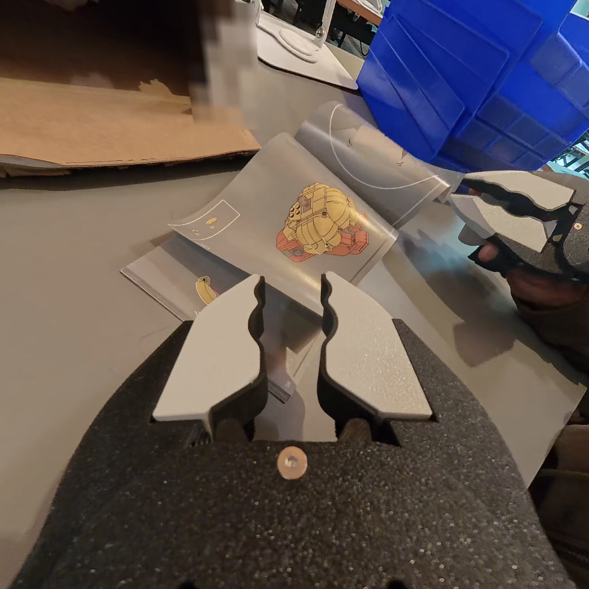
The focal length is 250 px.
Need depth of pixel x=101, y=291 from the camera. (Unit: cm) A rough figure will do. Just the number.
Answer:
14
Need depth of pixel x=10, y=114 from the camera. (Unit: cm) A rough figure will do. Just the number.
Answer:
16
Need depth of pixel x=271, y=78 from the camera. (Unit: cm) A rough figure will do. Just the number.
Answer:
34
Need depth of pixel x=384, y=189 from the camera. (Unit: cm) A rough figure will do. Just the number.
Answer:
22
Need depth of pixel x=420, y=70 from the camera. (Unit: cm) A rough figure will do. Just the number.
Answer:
34
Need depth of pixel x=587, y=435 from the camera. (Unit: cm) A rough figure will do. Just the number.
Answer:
24
